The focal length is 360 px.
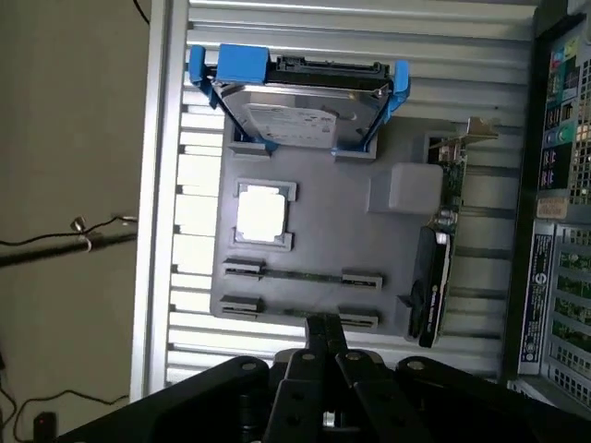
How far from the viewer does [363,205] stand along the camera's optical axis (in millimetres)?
339

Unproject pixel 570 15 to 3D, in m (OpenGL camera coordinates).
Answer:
(0.216, 0.165, -0.282)

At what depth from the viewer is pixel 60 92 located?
3.874 ft

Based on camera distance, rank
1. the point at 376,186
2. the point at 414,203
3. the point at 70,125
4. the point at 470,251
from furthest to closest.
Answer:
the point at 70,125 → the point at 470,251 → the point at 376,186 → the point at 414,203

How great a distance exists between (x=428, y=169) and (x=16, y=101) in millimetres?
1462

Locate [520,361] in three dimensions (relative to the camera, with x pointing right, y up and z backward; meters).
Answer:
(0.208, -0.125, -0.331)

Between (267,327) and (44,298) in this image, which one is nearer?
(267,327)

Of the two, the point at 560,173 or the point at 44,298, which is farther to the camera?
the point at 44,298

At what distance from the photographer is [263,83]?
0.625 ft

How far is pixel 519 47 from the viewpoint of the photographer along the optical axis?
33.4 centimetres

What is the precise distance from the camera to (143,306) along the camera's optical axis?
14.25 inches

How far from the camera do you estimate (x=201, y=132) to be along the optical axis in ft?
1.162

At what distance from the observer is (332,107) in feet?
0.705

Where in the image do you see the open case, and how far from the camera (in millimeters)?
[563, 231], 314 millimeters

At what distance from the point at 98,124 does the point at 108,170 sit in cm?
15.4

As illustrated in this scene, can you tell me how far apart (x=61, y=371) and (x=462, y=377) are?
4.839 feet

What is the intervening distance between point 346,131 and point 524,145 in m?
0.181

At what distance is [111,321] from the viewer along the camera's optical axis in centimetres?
119.3

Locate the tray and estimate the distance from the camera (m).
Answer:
(343,231), 0.341 m
